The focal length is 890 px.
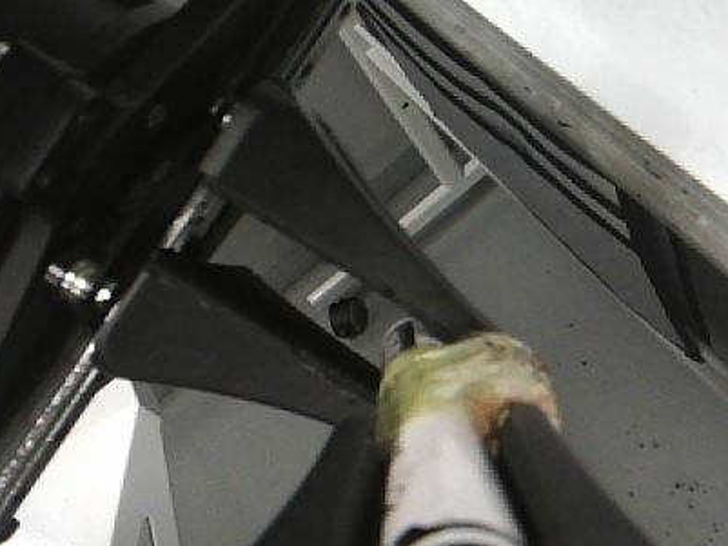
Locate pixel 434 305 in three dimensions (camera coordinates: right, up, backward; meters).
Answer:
(0.013, -0.006, -0.167)

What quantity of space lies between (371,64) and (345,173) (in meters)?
0.961

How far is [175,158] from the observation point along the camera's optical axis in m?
0.176

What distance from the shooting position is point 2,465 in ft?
0.631

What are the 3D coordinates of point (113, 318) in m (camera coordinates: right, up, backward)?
(-0.047, -0.008, -0.172)

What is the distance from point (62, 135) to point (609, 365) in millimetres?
1099

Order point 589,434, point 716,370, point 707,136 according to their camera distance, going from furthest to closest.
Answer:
1. point 589,434
2. point 716,370
3. point 707,136

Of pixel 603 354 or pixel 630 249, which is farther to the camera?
pixel 603 354

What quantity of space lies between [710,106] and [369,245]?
159mm

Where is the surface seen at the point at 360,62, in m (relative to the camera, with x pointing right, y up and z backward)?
(-0.004, 0.262, -1.100)

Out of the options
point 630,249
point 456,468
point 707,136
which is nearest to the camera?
point 456,468

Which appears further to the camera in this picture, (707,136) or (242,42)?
(707,136)

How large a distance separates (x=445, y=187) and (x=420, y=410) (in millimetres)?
1266

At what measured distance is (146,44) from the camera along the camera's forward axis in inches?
6.63

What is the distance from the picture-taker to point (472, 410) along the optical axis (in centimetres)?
11.1

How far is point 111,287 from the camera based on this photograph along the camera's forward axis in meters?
0.172

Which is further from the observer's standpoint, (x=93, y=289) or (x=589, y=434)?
(x=589, y=434)

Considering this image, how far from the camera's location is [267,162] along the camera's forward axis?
0.170 metres

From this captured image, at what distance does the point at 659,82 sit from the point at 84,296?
20.6 centimetres

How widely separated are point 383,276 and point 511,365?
0.053 m

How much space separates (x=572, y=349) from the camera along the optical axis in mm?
1216

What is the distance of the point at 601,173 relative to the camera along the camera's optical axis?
32.5 centimetres

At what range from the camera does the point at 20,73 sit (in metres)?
0.160
